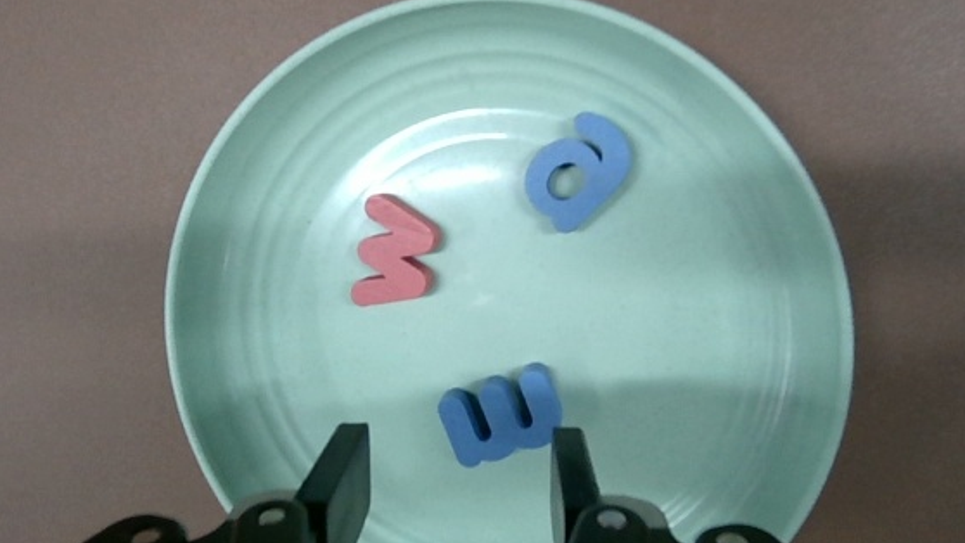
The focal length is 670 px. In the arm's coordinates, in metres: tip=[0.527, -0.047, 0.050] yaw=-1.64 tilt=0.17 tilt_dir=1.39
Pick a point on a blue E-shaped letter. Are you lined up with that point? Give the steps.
Blue E-shaped letter: at (498, 412)
Going straight down, the gripper lands at: (492, 415)
Gap right in the picture ≈ 0.002 m
Gap up in the picture ≈ 0.001 m
Picture right, in the arm's axes = (cos(yaw), sin(yaw)) = (cos(-1.64), sin(-1.64)) = (-0.069, -0.998)
Picture up, in the arm's axes = (-sin(yaw), cos(yaw)) = (0.998, -0.069)
Move = gap right * picture right + gap up * picture up = 0.002 * (-0.069, -0.998) + 0.001 * (0.998, -0.069) = (0.001, -0.002) m
New position = tip + move = (0.527, -0.047) + (0.001, -0.002) = (0.528, -0.049) m
Length of the move = sqrt(0.001^2 + (-0.002)^2) = 0.002 m
Lined up (within 0.02 m)? 0.002 < 0.02, so yes
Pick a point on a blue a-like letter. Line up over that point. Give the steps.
Blue a-like letter: at (581, 173)
Going straight down, the gripper lands at: (492, 415)
Gap right in the picture ≈ 0.029 m
Gap up in the picture ≈ 0.075 m
Picture right, in the arm's axes = (cos(yaw), sin(yaw)) = (cos(-1.64), sin(-1.64)) = (-0.069, -0.998)
Picture up, in the arm's axes = (-sin(yaw), cos(yaw)) = (0.998, -0.069)
Move = gap right * picture right + gap up * picture up = 0.029 * (-0.069, -0.998) + 0.075 * (0.998, -0.069) = (0.073, -0.034) m
New position = tip + move = (0.527, -0.047) + (0.073, -0.034) = (0.600, -0.081) m
Length of the move = sqrt(0.073^2 + (-0.034)^2) = 0.081 m
Lined up before the move (within 0.02 m)? 0.081 >= 0.02, so no
